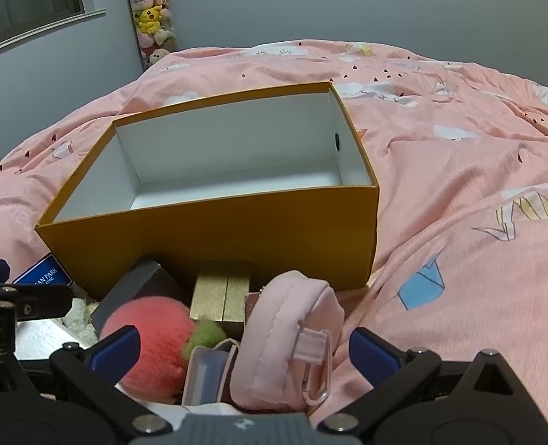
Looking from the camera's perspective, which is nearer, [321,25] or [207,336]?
[207,336]

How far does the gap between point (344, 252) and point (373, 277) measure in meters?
0.055

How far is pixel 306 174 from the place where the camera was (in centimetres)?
42.2

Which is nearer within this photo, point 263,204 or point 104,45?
point 263,204

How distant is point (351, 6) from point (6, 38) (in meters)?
1.974

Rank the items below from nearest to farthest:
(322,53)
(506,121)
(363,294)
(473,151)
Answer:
(363,294), (473,151), (506,121), (322,53)

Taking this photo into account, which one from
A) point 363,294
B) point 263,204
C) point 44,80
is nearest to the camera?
point 263,204

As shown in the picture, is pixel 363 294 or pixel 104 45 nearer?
pixel 363 294

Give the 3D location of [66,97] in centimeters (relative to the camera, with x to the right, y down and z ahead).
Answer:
(-112.8, -73.1, 145.3)

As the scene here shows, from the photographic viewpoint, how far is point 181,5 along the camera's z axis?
185.6 centimetres

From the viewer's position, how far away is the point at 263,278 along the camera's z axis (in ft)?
0.902

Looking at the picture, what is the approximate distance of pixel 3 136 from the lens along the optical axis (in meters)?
1.085

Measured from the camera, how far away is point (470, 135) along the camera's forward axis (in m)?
0.524

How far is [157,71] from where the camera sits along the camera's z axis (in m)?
1.064

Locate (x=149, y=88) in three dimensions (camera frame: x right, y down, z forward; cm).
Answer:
(-26.3, -29.9, 63.2)

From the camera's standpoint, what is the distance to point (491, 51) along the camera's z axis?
1.581 m

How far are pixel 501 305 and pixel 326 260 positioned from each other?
147 millimetres

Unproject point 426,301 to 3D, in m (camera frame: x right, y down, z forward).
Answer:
(0.101, 0.049, 0.192)

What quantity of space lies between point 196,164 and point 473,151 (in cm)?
37.3

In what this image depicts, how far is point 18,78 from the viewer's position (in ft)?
3.613

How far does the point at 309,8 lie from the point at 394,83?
149.8 cm

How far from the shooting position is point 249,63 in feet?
2.221

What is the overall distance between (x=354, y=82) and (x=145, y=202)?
540 millimetres
